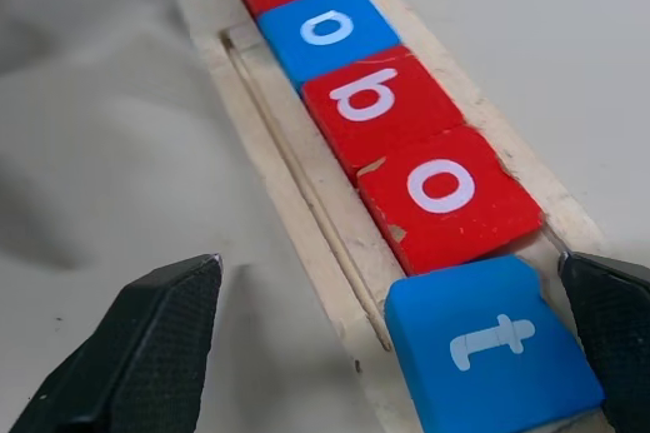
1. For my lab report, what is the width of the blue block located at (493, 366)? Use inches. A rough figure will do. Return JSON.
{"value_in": 1}
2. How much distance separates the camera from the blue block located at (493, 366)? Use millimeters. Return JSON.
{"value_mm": 83}
